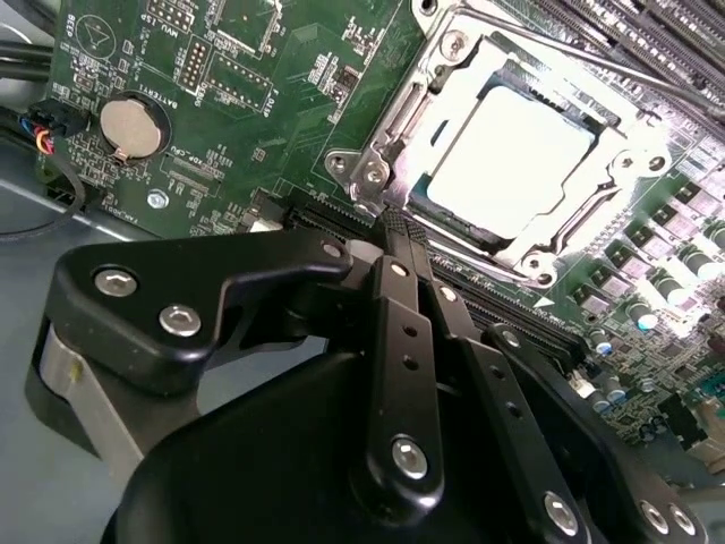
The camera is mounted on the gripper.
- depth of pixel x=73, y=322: 6.8 centimeters
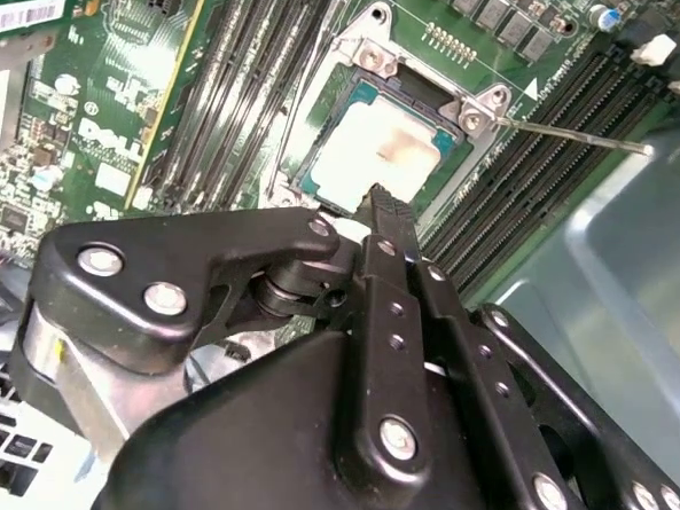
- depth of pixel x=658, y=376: 14.1 centimeters
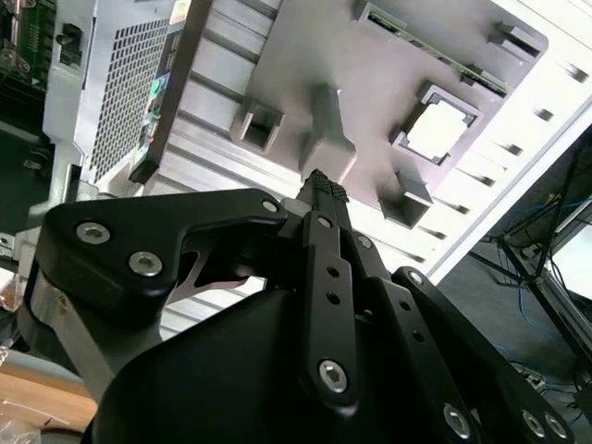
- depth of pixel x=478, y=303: 161.5 centimeters
